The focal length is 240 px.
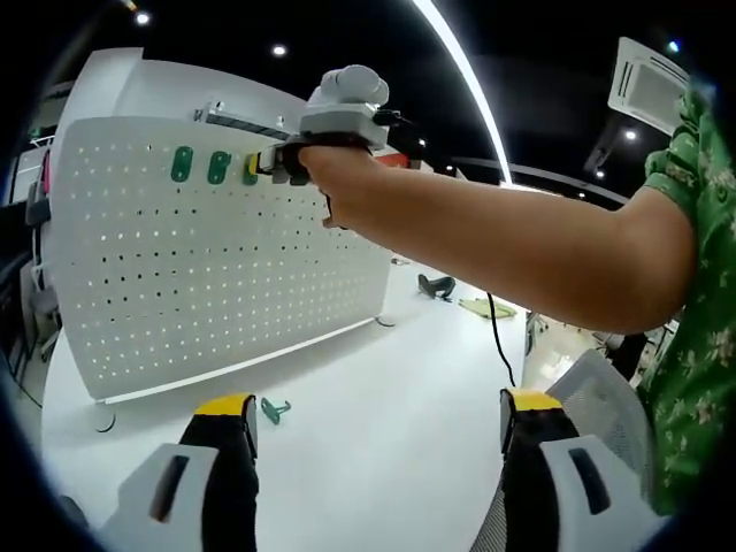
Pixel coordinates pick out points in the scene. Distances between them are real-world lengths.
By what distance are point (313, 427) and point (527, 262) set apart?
1.021ft

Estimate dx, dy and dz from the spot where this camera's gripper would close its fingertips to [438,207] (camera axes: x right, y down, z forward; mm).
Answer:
(42, -96, 17)

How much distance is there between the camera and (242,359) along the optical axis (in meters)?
0.357

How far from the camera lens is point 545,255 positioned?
0.374 feet

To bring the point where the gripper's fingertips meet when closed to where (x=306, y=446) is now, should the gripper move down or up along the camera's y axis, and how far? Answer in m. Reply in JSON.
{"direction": "down", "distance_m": 0.154}

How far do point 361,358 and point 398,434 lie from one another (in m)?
0.202

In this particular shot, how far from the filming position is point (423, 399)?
14.79 inches

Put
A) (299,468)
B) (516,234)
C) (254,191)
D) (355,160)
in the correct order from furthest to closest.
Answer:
(254,191) → (299,468) → (355,160) → (516,234)

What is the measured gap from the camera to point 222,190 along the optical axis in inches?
10.16

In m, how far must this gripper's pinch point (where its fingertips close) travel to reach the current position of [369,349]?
0.407

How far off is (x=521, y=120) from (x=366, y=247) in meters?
3.688

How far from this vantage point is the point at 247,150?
265 millimetres

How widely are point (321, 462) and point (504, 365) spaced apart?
48.6cm

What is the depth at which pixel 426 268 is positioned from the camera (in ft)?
5.467

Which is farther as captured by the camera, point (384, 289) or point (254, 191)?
point (384, 289)

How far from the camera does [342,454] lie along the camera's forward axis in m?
0.243

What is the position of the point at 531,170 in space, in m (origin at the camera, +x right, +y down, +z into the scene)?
(3.283, -2.309, 3.895)

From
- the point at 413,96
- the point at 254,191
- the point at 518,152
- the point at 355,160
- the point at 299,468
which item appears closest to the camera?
the point at 355,160

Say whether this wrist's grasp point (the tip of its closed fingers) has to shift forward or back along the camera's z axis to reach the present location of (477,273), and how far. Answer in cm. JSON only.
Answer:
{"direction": "forward", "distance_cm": 1.9}

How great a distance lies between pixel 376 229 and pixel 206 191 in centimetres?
23.9

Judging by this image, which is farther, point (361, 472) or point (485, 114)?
point (485, 114)

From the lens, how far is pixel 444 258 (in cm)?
15.0

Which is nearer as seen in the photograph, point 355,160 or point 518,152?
point 355,160

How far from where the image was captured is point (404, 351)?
1.751ft

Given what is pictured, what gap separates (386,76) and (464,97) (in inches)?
42.79

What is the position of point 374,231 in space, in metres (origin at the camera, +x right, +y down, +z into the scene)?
(0.000, -0.036, 0.171)

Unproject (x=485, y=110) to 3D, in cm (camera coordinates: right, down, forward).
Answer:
(128.4, -196.1, 206.6)
